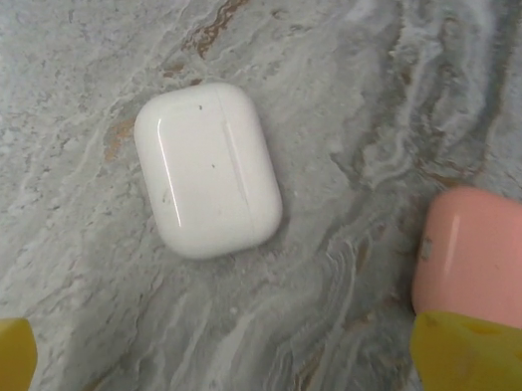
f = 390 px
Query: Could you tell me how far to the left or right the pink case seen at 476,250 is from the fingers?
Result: Right: 10 centimetres.
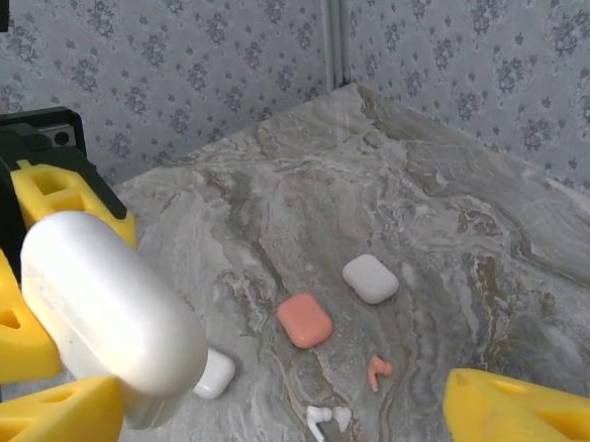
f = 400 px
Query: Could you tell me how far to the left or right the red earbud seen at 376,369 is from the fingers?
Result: Right: 9 centimetres.
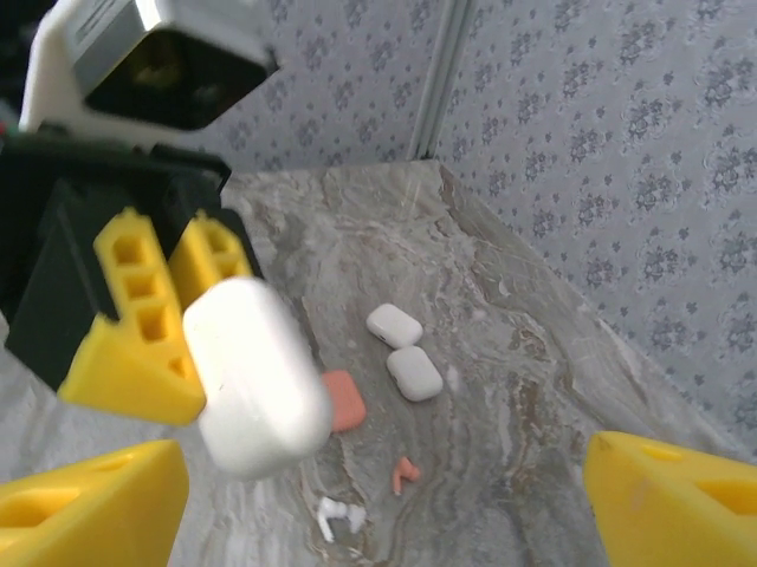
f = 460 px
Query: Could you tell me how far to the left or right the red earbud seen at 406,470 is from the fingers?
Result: Right: 2 centimetres.
